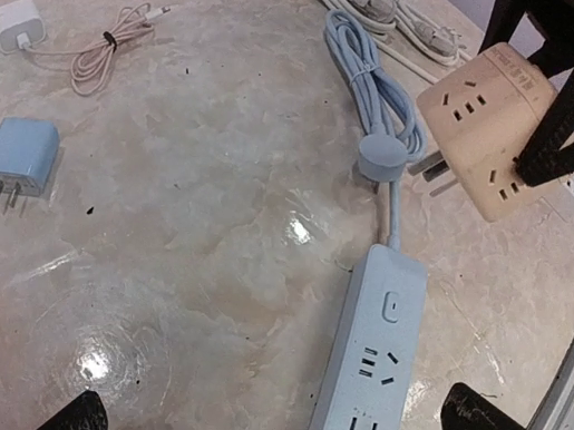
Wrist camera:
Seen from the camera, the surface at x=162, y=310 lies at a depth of 20.9 centimeters.
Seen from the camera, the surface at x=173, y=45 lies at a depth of 31.0 centimeters.
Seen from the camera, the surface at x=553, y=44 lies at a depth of 14.7 centimeters.
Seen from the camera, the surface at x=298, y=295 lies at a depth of 23.7 centimeters.
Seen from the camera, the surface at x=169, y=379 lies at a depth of 19.2 centimeters.
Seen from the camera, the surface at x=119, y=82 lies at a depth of 27.5 centimeters.
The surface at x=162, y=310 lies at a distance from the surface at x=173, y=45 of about 22.7 centimeters.
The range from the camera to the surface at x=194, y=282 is 22.2 centimeters.
